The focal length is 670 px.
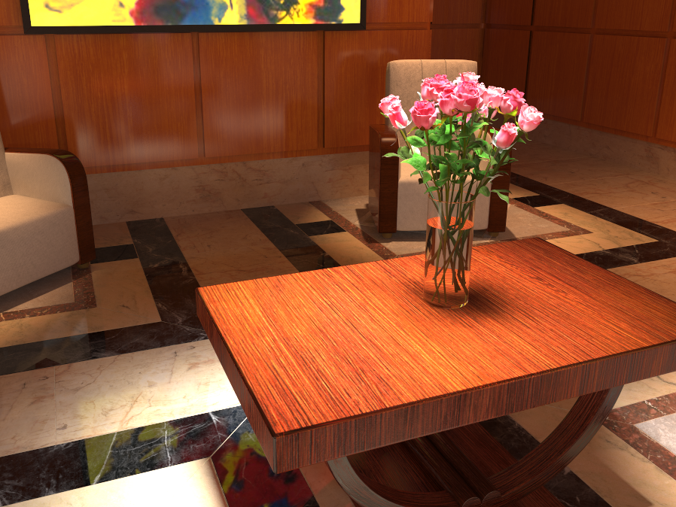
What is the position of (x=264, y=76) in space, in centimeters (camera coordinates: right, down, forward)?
(-46, -110, 410)

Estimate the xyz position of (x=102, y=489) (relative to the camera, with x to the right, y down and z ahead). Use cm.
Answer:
(-66, 65, 187)

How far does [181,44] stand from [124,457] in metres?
2.61

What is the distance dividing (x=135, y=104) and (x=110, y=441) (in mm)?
2352

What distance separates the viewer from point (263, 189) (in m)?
4.39

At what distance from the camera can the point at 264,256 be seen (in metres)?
3.57

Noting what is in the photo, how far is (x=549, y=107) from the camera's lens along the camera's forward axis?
6296 millimetres

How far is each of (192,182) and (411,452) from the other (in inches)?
106

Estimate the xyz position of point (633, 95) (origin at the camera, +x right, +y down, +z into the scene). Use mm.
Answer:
(2383, -1273, 5375)

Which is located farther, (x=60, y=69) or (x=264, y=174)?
(x=264, y=174)

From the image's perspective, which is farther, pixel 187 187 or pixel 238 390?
pixel 187 187

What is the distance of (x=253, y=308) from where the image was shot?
5.66ft

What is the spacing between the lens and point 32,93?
3626 mm

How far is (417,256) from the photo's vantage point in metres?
2.09

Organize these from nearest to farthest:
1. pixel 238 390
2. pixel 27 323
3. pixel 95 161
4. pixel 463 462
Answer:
pixel 238 390 < pixel 463 462 < pixel 27 323 < pixel 95 161

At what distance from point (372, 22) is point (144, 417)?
9.90 feet

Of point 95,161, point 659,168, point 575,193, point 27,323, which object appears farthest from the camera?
point 659,168

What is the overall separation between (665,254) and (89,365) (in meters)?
2.95

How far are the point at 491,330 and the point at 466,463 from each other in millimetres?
425

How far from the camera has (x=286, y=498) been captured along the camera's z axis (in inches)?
72.9

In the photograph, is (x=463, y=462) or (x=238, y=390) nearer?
(x=238, y=390)

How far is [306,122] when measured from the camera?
14.1 ft

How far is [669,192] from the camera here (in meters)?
4.82
